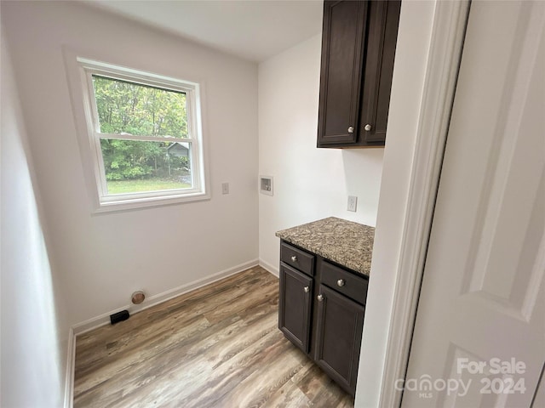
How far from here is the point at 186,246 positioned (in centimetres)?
228

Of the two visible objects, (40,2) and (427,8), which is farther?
(40,2)

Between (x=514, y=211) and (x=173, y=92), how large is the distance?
2458 millimetres

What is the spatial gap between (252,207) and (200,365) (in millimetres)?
1646

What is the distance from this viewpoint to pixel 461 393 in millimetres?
729

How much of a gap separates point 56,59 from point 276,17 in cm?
155

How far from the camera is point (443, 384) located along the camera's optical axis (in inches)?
30.1

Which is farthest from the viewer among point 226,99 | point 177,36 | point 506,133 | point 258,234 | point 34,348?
point 258,234

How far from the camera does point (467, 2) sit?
59 cm

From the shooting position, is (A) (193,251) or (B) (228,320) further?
(A) (193,251)

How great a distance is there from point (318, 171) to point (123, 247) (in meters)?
1.87

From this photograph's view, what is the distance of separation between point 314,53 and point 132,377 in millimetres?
2835

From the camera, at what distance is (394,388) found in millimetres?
864

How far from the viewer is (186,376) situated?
1462mm

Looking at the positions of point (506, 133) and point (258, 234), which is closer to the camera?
point (506, 133)

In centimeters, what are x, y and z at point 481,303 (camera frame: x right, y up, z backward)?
(63, -30, -65)

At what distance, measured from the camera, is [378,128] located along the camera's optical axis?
1211 mm

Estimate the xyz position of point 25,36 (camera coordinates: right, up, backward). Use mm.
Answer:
(-1538, 1046, -1350)

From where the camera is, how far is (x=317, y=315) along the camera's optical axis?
54.4 inches

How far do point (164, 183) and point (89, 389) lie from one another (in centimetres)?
158

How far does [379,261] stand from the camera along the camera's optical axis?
846 mm

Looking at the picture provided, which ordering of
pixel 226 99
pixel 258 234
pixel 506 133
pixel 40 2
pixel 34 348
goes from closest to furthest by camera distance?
pixel 506 133, pixel 34 348, pixel 40 2, pixel 226 99, pixel 258 234

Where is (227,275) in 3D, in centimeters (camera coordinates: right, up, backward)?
(-54, -87, -263)
